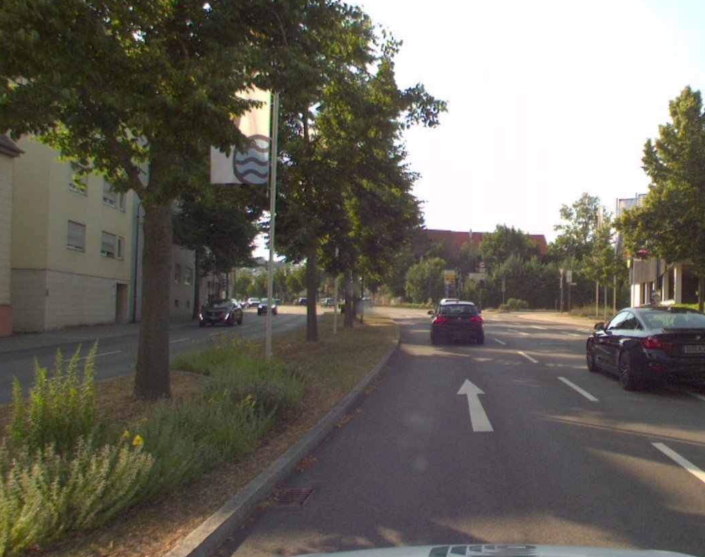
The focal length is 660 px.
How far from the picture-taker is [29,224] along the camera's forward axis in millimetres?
30320

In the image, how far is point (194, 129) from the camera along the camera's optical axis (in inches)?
279

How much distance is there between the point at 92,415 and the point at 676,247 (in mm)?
21122

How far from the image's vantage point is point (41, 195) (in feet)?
99.6

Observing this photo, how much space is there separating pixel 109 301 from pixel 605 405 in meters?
32.5

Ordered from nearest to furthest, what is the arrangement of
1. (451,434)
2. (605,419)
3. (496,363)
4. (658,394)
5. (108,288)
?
(451,434) < (605,419) < (658,394) < (496,363) < (108,288)

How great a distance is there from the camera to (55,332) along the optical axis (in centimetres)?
3112

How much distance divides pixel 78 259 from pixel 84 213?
2.25m

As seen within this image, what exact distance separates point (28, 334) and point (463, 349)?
18.7 m

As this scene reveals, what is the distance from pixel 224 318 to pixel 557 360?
84.6ft

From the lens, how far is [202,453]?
20.0 feet

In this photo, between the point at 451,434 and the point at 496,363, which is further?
the point at 496,363

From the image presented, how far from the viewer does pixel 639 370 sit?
9.18 metres

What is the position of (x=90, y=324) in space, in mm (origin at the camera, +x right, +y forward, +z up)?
(-12230, 34932, -2281)

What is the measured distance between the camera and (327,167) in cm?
1885

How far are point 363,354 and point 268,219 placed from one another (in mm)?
4608

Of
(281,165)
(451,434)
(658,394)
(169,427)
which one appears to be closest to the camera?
(169,427)

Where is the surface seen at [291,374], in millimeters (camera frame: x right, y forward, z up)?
(-794, 10010, -1408)

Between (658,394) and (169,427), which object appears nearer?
(169,427)

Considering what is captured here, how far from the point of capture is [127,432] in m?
5.40

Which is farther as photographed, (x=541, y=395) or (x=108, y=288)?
(x=108, y=288)

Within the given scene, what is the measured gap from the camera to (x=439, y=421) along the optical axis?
26.8ft

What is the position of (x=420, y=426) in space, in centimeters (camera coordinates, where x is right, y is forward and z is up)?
(87, 774, -175)
